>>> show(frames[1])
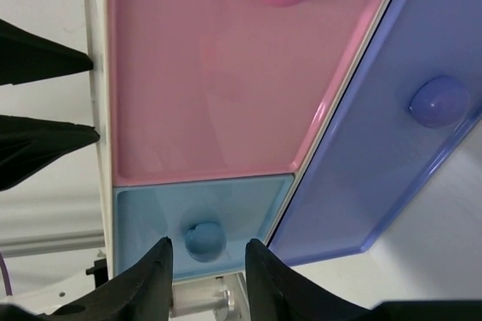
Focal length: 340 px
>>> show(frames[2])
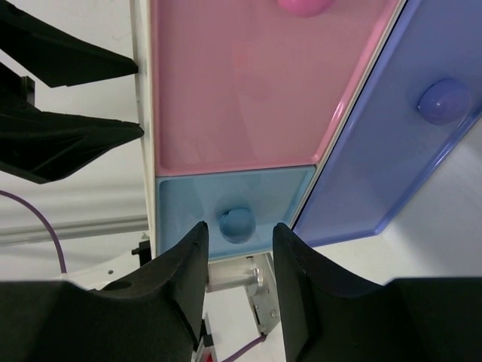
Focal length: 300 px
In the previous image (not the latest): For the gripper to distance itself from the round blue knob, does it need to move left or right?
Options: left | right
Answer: left
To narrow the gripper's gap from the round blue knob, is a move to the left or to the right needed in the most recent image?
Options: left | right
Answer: right
